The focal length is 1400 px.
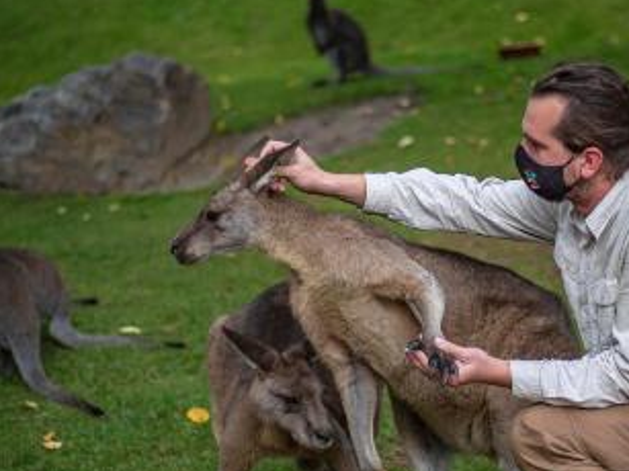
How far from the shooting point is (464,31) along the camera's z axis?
55.8ft

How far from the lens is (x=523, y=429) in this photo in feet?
13.6

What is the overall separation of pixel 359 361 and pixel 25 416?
2.88 meters

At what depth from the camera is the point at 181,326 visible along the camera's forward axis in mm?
8840

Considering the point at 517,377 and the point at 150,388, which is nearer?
the point at 517,377

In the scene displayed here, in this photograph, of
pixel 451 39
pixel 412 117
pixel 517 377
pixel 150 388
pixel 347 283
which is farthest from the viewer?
pixel 451 39

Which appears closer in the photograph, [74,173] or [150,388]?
[150,388]

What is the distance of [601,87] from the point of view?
4099 mm

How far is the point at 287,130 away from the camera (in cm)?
1328

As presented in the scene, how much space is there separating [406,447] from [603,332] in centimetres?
101

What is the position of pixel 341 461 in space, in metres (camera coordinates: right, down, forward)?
(0.10, 0.86, 5.32)

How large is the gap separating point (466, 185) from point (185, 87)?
8952 millimetres

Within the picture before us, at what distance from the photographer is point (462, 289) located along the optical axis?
15.9 feet

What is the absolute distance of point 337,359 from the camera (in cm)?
493

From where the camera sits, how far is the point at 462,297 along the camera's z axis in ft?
15.9

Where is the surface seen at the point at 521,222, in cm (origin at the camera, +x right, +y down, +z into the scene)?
(70, -5, 472)

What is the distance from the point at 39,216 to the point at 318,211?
781cm

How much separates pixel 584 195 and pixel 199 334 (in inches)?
187

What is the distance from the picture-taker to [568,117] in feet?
13.5

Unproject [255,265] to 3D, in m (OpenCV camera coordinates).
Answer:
(-0.42, 0.21, 10.09)

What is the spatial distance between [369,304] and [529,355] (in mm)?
578

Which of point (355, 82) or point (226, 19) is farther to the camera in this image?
point (226, 19)

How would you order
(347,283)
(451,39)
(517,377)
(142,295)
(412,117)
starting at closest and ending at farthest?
(517,377)
(347,283)
(142,295)
(412,117)
(451,39)
